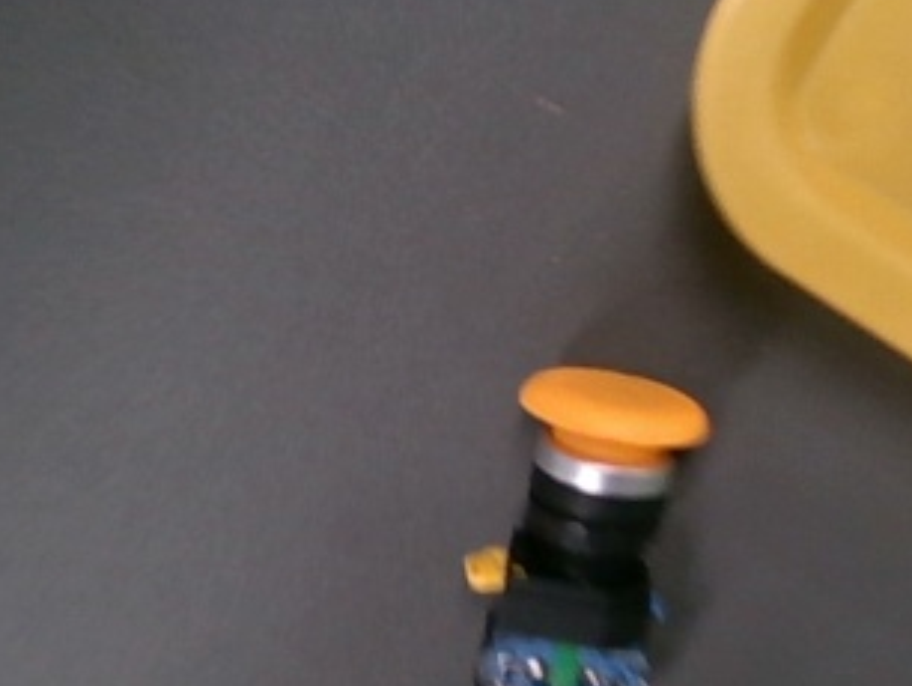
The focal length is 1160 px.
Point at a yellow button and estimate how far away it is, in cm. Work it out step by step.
Location: (603, 416)
Edge pixels: (518, 402), (707, 433)
Size in pixels = sqrt((707 - 518)^2 + (433 - 402)^2) = 192 px
Actual size: about 3.7 cm
Distance = focal length * actual size / size in pixels = 1160 * 3.7 / 192 = 22.4 cm
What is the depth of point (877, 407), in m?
0.247
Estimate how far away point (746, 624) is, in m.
0.260
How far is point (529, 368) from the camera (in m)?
0.246
